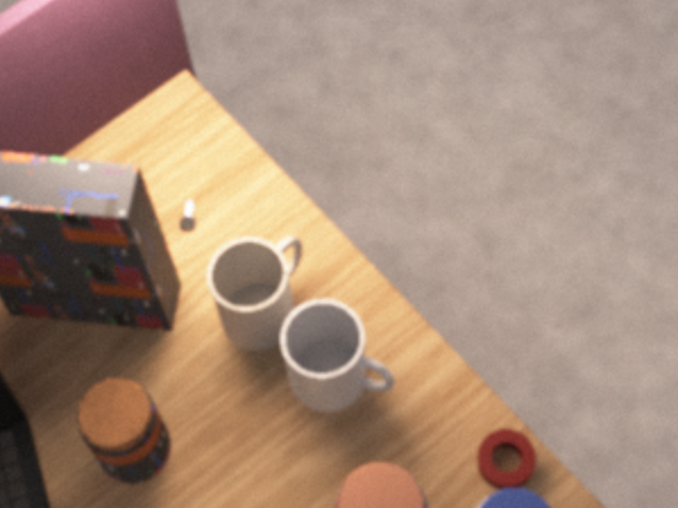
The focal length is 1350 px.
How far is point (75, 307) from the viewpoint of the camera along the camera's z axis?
1471mm

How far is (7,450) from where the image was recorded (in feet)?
4.719

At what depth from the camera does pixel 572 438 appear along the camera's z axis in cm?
222.5

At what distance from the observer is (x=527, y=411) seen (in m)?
2.249

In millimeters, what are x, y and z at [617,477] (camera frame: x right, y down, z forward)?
(450, 360, 2195)

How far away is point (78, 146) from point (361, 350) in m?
0.469

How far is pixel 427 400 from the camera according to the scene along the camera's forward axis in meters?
1.455

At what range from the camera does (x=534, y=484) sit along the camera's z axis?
1411mm

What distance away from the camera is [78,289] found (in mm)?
1423

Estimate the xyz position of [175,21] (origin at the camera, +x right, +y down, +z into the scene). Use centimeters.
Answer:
(-18.9, -27.0, 155.9)

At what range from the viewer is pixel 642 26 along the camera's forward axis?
8.413 feet
